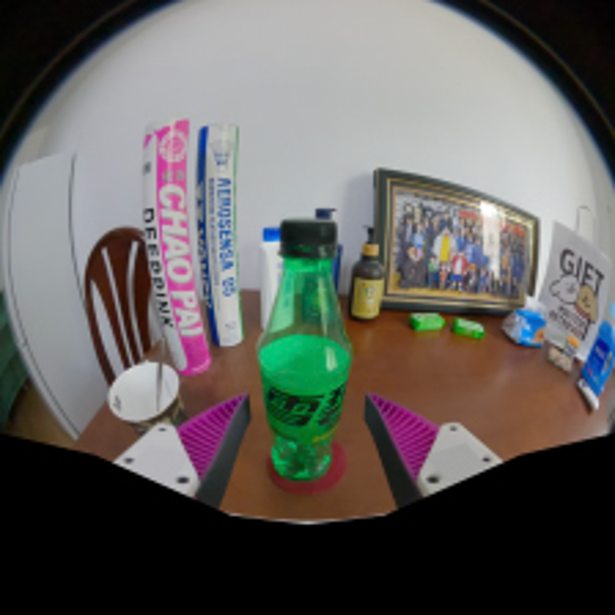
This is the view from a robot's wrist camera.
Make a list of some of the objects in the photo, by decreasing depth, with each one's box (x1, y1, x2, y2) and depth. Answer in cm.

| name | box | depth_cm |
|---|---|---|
| brown wooden chair | [85, 228, 151, 384] | 55.3 |
| framed group photo | [373, 170, 538, 316] | 54.2 |
| green candy packet | [409, 313, 445, 329] | 50.9 |
| green candy packet | [453, 318, 483, 338] | 48.1 |
| red round coaster | [266, 442, 346, 494] | 22.2 |
| white paper cup | [107, 362, 187, 434] | 21.5 |
| pink shuttlecock tube | [143, 121, 211, 376] | 20.7 |
| green plastic bottle | [258, 220, 351, 480] | 13.3 |

